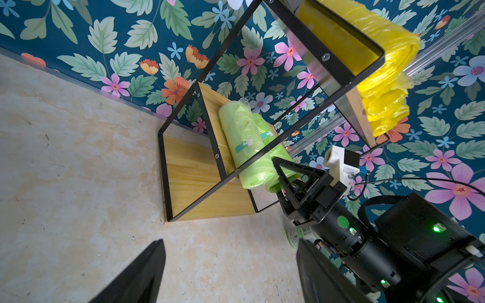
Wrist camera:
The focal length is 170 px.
Input: How far does the light green roll at (240, 128) lie from the point of view of this shot?
Output: 0.263 metres.
Input: How much should the hand move in the plane perpendicular to the gripper's axis to point right at the light green roll at (240, 128)?
Output: 0.009 metres right and 0.000 metres up.
